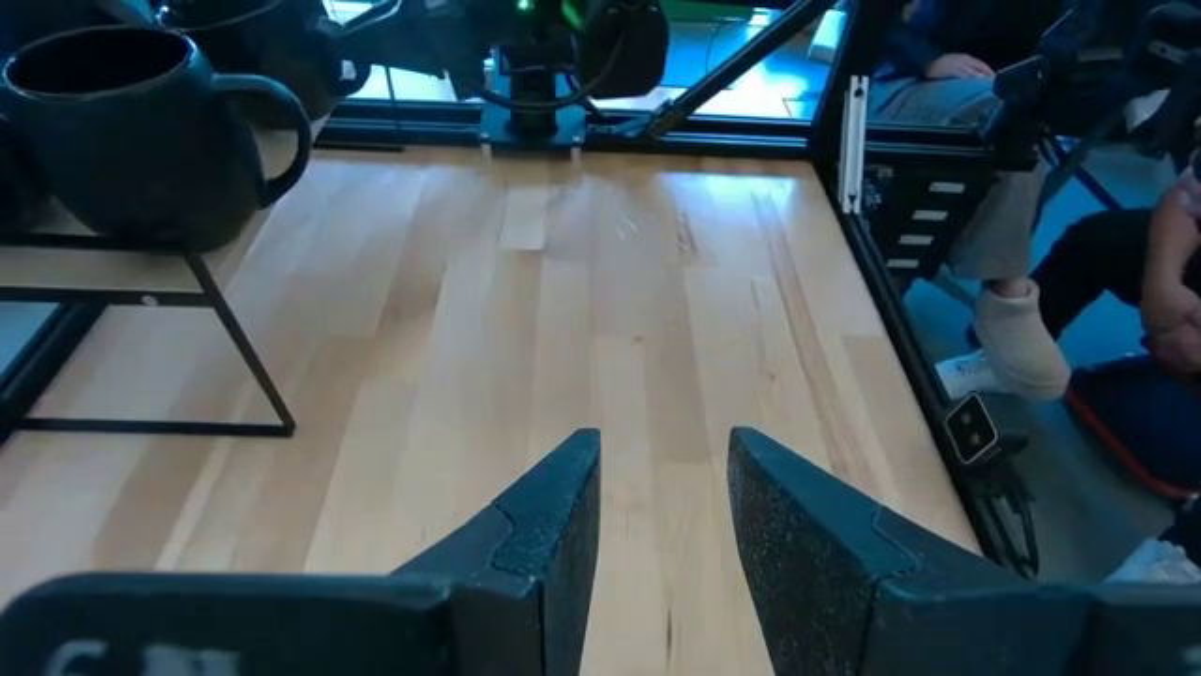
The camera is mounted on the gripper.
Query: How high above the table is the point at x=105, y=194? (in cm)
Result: It's 20.6 cm up.
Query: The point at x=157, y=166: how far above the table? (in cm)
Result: It's 22.0 cm up.
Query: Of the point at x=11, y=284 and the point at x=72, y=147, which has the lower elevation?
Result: The point at x=11, y=284 is lower.
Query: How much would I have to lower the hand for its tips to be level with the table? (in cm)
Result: The drop is 31.3 cm.
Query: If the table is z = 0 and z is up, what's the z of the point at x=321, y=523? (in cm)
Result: Its height is 0.0 cm.
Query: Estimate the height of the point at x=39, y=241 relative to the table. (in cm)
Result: Its height is 17.0 cm.
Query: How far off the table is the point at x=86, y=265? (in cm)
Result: Its height is 15.3 cm.
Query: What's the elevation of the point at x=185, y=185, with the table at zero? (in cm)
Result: Its height is 20.6 cm.
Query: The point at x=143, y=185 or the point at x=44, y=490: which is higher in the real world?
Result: It's the point at x=143, y=185.
